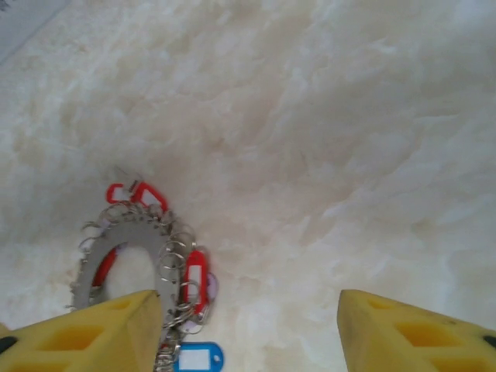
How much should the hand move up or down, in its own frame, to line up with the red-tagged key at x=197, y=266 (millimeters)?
down: 90 mm
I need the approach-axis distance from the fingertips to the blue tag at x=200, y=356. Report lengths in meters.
0.087 m
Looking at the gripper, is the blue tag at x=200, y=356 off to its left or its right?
left
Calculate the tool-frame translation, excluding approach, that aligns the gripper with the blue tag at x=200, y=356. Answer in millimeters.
left: 37 mm; down: 147 mm
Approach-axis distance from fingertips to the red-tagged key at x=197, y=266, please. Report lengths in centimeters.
12.5 cm
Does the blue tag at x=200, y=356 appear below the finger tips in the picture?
yes
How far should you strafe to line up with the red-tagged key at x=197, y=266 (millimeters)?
left: 41 mm
